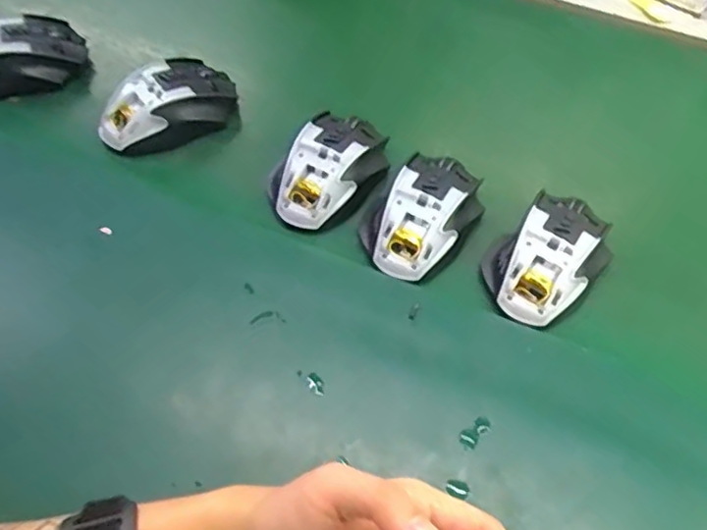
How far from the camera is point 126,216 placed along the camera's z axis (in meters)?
0.48

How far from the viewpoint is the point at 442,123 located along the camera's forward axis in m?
0.93

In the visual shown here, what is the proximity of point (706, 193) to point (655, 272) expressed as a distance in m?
0.13

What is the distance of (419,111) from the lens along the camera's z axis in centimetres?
93.9

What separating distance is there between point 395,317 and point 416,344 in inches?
0.96

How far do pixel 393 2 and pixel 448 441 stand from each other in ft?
1.97

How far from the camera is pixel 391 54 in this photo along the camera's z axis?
87.1cm

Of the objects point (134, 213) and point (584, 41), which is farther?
point (584, 41)

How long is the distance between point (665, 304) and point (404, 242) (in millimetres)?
637

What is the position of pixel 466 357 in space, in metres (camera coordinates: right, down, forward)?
(0.075, 0.061, 0.415)

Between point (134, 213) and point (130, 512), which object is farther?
point (134, 213)

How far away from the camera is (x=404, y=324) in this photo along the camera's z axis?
16.75 inches

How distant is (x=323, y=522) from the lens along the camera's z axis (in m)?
0.27

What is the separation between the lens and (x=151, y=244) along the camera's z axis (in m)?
0.48

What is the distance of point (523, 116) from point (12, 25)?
61.9 centimetres

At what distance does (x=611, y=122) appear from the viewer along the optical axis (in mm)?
798

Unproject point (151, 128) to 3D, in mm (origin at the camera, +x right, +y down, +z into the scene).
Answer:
(-163, -111, 509)

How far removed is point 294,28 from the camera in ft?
2.54

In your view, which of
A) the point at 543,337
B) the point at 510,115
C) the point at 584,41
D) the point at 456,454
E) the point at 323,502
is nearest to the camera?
the point at 323,502

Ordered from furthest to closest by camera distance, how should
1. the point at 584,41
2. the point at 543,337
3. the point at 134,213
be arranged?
1. the point at 584,41
2. the point at 134,213
3. the point at 543,337

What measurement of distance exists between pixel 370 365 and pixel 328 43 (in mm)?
546

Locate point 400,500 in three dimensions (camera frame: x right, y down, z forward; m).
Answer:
(0.020, 0.098, 0.263)
